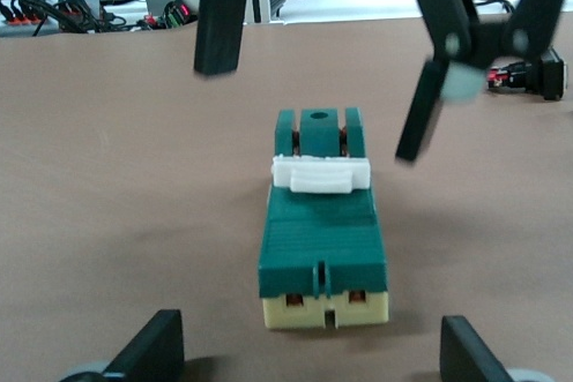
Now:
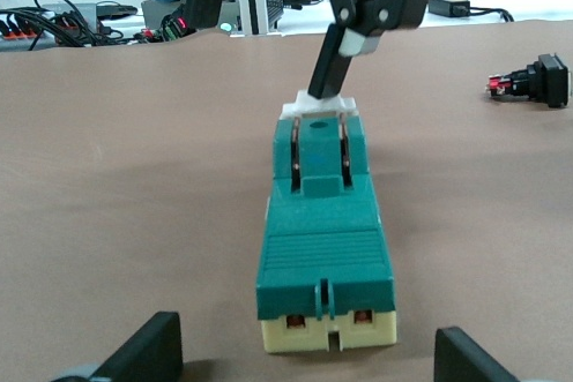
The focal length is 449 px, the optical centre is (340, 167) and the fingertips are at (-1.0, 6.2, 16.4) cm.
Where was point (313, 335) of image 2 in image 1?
[310, 313]
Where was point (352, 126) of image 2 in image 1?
[351, 116]
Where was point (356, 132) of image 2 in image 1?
[354, 122]
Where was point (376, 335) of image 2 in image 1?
[369, 314]
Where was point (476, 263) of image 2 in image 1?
[466, 249]
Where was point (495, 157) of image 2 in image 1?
[489, 148]
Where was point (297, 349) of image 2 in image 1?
[295, 326]
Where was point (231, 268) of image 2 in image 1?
[235, 252]
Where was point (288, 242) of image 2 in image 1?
[288, 227]
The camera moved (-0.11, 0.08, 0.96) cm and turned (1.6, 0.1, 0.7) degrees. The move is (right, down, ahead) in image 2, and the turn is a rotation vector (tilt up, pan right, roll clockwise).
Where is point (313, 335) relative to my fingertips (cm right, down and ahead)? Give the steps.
Match in image 1: (310, 313)
Lens distortion: small
With the camera's turn undone = (310, 313) rotated by (-1.6, -0.1, -0.7) degrees = (311, 327)
Parallax in y = 327 - 335 = -8 px, too small to triangulate
Estimated depth: about 14.3 cm
Right of the camera = (x - centre x) * depth / focal length = (313 - 340) * 14.3 / 449 = -0.9 cm
Down from the camera = (y - centre y) * depth / focal length = (335 - 167) * 14.3 / 449 = 5.4 cm
Offset = (right, down, depth) - fingertips = (-0.9, 5.4, 14.3) - (-1.0, 6.2, 16.4) = (0.1, -0.8, -2.1) cm
Would closing now pinch that exact spot? maybe
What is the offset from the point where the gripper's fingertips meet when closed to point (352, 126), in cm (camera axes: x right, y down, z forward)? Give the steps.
Match in image 1: (351, 116)
Lens distortion: small
With the camera's turn undone = (351, 116) rotated by (-1.6, -0.1, -0.7) degrees = (350, 129)
Parallax in y = 129 - 126 = 3 px, too small to triangulate
Estimated depth: about 20.4 cm
Right of the camera = (x - centre x) * depth / focal length = (352 - 340) * 20.4 / 449 = 0.5 cm
Down from the camera = (y - centre y) * depth / focal length = (126 - 167) * 20.4 / 449 = -1.9 cm
Offset = (right, down, depth) - fingertips = (0.5, -1.9, 20.4) - (-1.0, 6.2, 16.4) = (1.5, -8.1, 4.0) cm
Would closing now pinch that exact spot? no
